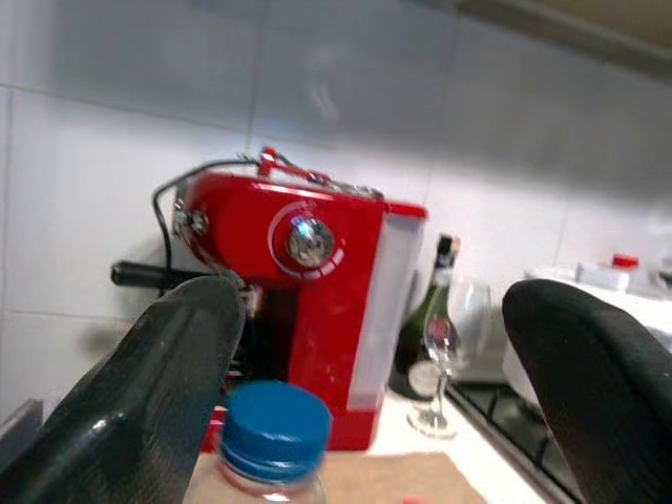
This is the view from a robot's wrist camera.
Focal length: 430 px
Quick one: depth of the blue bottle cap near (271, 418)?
It's about 4.7 inches away.

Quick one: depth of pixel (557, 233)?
It's about 30.6 inches away.

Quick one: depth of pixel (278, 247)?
It's about 15.7 inches away.

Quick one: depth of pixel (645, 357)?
It's about 2.5 inches away.

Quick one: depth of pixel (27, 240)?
It's about 20.8 inches away.

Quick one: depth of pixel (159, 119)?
It's about 21.5 inches away.

